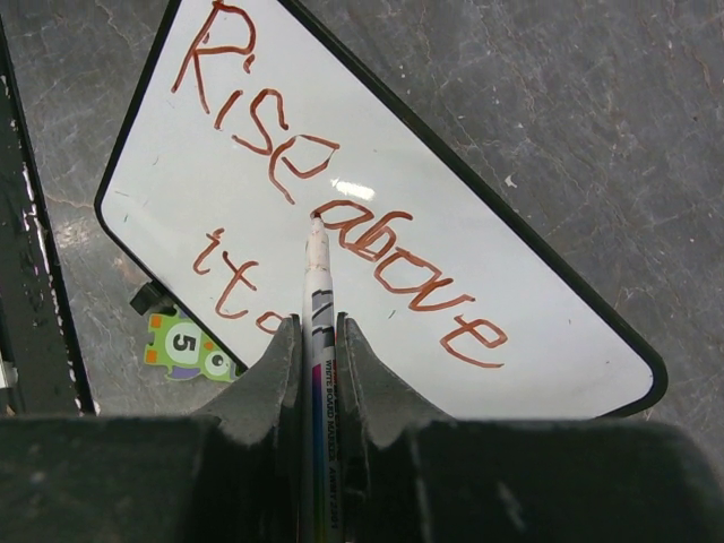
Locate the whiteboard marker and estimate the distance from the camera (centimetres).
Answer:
<319, 294>, 15.3 cm
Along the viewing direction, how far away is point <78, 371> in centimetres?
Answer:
34.7 cm
